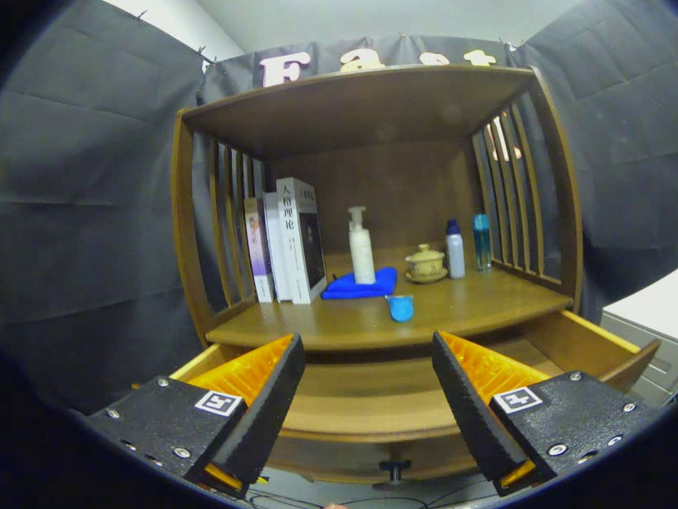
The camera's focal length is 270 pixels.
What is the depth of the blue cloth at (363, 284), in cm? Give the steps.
Physical span ~ 14.4 cm
Edge pixels: (324, 291), (396, 279)
Span in pixels = sqrt((396 - 324)**2 + (291 - 279)**2) = 73 px
Distance from the camera = focal length * physical span / span in pixels = 270 * 14.4 / 73 = 53.3 cm
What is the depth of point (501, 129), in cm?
48.4
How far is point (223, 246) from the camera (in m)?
0.420
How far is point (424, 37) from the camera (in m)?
1.193
